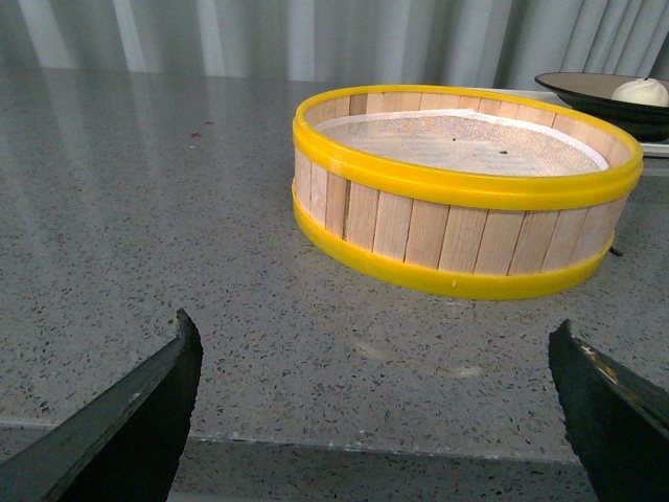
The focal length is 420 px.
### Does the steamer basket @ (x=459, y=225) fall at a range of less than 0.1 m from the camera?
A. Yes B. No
B

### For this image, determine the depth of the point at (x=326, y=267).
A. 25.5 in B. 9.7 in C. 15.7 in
B

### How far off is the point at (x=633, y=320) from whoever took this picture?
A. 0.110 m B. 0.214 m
B

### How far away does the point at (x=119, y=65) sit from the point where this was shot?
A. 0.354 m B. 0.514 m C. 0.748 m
C

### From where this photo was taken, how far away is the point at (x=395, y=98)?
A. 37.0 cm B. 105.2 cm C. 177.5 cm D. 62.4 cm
A

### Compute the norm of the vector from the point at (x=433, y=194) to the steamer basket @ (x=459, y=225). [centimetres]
2.1 cm

